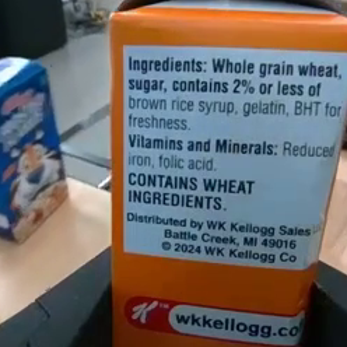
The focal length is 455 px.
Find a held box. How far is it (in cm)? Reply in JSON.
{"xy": [227, 172], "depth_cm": 7.5}
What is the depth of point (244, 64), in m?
0.070
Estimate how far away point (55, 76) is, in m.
3.402
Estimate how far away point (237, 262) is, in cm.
7.9
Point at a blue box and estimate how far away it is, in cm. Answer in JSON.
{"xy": [2, 143], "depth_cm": 31.2}
